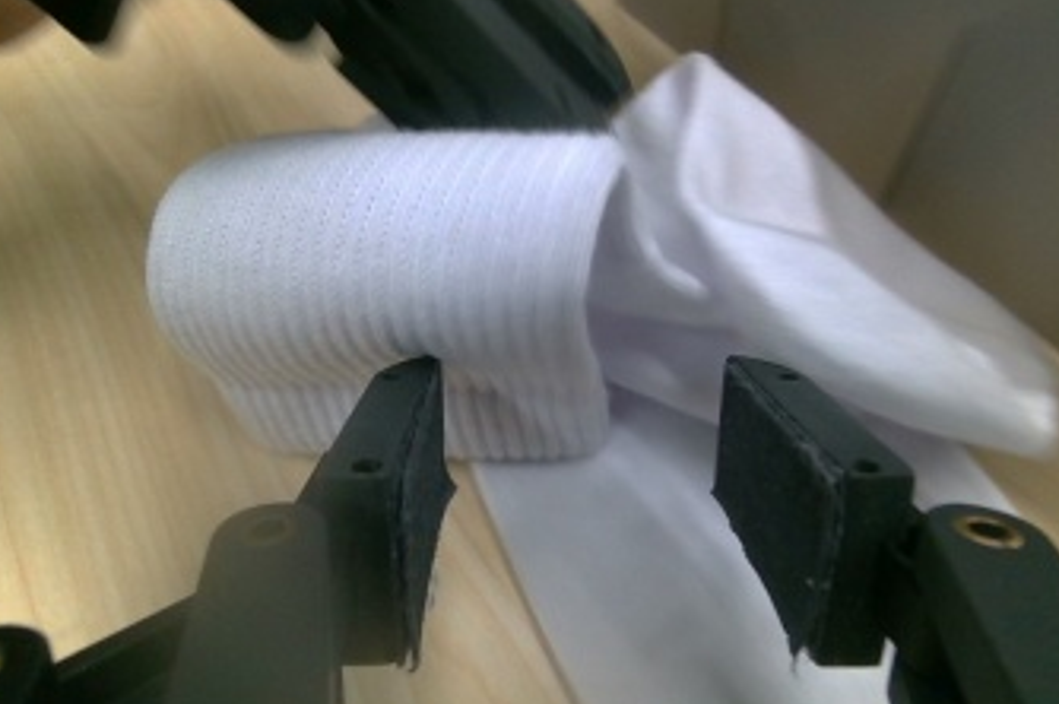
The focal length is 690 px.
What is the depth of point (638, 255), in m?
0.106
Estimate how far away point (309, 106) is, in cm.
19.5
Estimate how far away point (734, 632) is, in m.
0.113
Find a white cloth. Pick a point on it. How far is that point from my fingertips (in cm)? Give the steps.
Where the fingertips would meet: pixel (576, 407), depth: about 11.2 cm
White cloth: pixel (648, 248), depth: about 10.5 cm
Forward = object depth - fingertip depth = 10.5 - 11.2 = -0.7 cm
Right of the fingertips: about 1.0 cm
Down from the fingertips: about -2.4 cm
Total distance = sqrt(forward^2 + right^2 + down^2) = sqrt((-0.7)^2 + 1.0^2 + (-2.4)^2) = 2.7 cm
